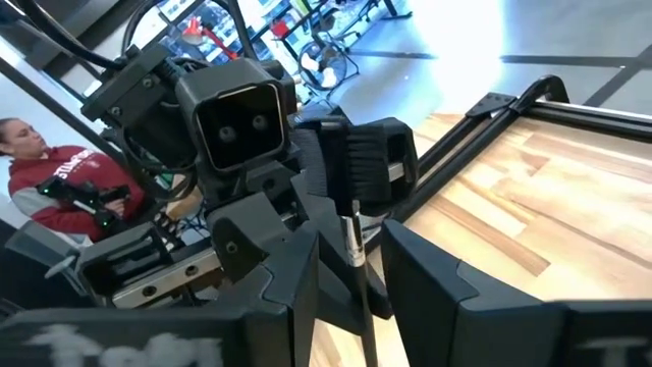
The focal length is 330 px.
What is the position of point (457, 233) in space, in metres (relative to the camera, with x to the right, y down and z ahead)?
(0.185, 0.073, 0.456)

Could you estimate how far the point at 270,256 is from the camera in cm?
7.8

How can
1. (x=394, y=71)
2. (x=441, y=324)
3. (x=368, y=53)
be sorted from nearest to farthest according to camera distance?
(x=441, y=324), (x=394, y=71), (x=368, y=53)

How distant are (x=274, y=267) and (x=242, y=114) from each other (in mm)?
113

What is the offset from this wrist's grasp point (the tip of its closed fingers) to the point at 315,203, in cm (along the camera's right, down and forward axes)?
(-1.5, -0.8, 5.1)

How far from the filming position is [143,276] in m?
0.15

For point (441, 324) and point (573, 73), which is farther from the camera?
point (573, 73)

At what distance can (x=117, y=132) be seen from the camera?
20.5 centimetres

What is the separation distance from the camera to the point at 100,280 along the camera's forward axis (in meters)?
0.14

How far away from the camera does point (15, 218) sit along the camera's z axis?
263.2 centimetres

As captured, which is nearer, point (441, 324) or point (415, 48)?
point (441, 324)

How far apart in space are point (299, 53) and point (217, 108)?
13.091 feet

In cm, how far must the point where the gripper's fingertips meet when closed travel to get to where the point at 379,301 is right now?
2.9

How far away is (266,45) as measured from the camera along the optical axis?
146.46 inches

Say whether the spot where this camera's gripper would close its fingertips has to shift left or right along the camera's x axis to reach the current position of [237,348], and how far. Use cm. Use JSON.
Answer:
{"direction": "left", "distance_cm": 2.0}

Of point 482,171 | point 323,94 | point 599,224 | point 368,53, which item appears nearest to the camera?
point 599,224

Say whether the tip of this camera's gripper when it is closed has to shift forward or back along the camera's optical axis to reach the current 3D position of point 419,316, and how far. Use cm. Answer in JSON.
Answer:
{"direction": "back", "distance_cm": 3.2}

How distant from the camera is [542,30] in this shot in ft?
7.23

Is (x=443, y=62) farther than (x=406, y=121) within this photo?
Yes

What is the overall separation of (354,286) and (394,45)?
13.177 feet

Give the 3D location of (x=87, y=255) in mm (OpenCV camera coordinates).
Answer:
(-103, 32, 142)

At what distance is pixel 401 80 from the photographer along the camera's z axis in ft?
9.86

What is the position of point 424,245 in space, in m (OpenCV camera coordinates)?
(0.026, 0.017, 0.085)

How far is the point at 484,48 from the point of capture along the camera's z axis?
2502 millimetres

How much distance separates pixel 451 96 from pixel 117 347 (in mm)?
2551

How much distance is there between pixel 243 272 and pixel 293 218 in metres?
0.04

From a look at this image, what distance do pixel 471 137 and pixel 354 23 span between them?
163.33 inches
